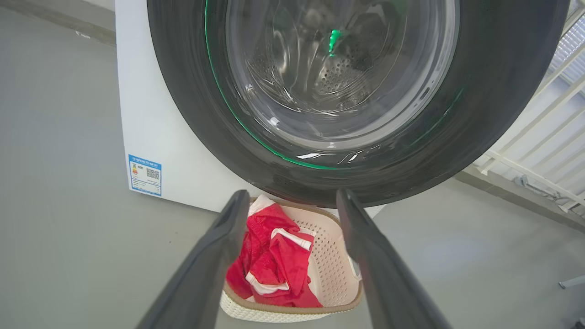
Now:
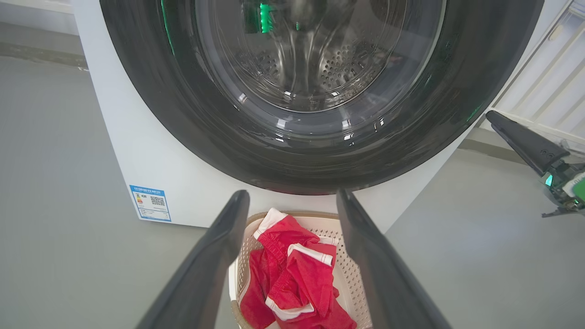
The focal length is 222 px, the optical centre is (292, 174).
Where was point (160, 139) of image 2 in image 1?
[170, 115]
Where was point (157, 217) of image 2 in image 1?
[148, 190]
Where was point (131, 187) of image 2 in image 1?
[130, 156]
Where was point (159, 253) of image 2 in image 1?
[147, 224]
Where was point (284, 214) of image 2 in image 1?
[272, 202]
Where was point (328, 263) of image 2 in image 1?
[306, 248]
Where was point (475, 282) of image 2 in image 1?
[429, 287]
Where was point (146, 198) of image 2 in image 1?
[142, 169]
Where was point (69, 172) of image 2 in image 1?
[61, 134]
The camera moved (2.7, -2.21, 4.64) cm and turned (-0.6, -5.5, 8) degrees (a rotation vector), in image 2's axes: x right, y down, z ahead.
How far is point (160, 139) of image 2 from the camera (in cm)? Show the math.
Match in image 1: (170, 115)
Lens distortion: small
Without the rotation = (170, 115) rotated by (0.6, 5.5, -8) degrees = (189, 131)
Shift in x = 189 − 160 = 29 px
Pixels from centre = 189 − 292 = -103 px
Depth = (focal length × move right − pixels from centre × move ahead) / shift = (222 × 2.7 − (-103) × 4.64) / 29 = (599.4 − (-477.92)) / 29 = 1077.32 / 29 = 37.1 cm
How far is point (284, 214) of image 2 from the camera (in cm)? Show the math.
Match in image 1: (272, 202)
Lens distortion: small
Without the rotation = (272, 202) rotated by (0.6, 5.5, -8) degrees = (297, 201)
Shift in x = 297 − 284 = 13 px
Pixels from centre = 297 − 292 = 5 px
Depth = (focal length × move right − pixels from centre × move ahead) / shift = (222 × 2.7 − 5 × 4.64) / 13 = (599.4 − 23.2) / 13 = 576.2 / 13 = 44.3 cm
